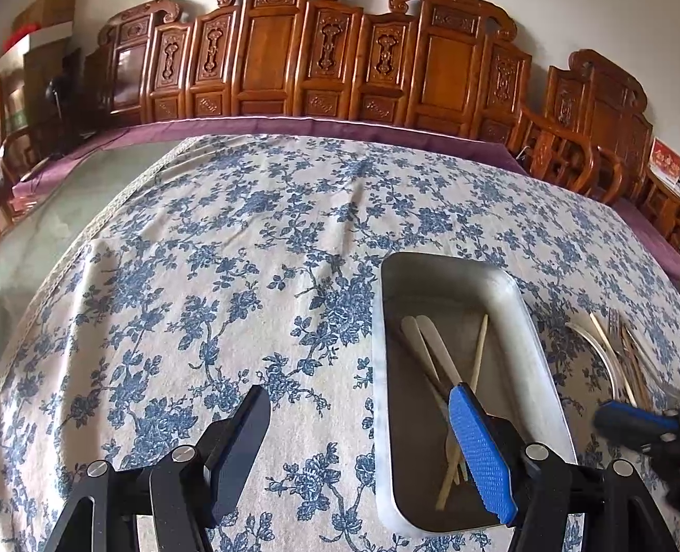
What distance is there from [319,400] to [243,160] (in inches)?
17.40

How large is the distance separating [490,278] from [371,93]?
3.592 ft

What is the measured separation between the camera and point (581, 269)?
0.374m

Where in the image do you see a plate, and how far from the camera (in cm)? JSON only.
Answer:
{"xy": [604, 354], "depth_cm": 25.8}

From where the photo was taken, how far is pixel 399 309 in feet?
0.916

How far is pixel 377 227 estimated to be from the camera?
382 millimetres

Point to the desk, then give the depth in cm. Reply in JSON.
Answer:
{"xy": [205, 292], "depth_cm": 28.5}

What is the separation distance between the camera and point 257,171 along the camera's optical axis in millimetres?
480

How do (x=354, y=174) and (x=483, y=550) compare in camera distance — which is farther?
(x=354, y=174)

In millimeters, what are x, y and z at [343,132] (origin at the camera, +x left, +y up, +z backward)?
(-7, 483, -1000)

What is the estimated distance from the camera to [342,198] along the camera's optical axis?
0.427 metres

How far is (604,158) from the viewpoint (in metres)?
0.686

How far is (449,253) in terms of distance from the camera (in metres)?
0.357

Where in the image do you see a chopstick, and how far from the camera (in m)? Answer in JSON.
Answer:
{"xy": [479, 352], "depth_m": 0.250}

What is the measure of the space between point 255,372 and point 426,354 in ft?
0.437

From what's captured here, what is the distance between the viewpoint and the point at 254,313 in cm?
27.1

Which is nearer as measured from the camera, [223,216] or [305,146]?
[223,216]

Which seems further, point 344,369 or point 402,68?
point 402,68

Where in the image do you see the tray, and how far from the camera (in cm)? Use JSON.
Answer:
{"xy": [524, 319], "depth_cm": 22.4}

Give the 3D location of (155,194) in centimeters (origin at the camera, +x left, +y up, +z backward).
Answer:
(28.1, 13.0, -42.1)

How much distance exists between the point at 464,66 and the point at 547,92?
0.387 metres
